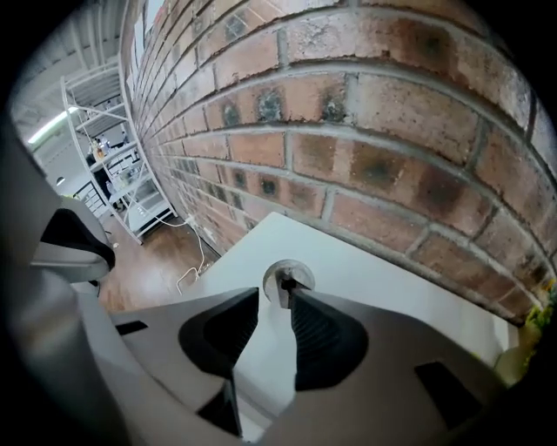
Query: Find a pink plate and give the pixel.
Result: pink plate not visible
